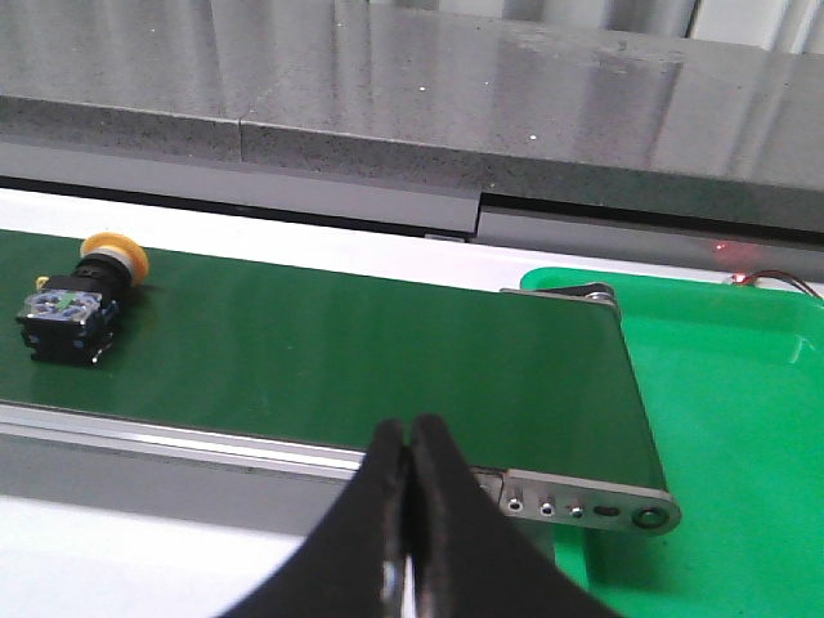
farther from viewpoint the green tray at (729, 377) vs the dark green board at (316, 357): The green tray.
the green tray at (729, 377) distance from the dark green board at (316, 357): 0.32 m.
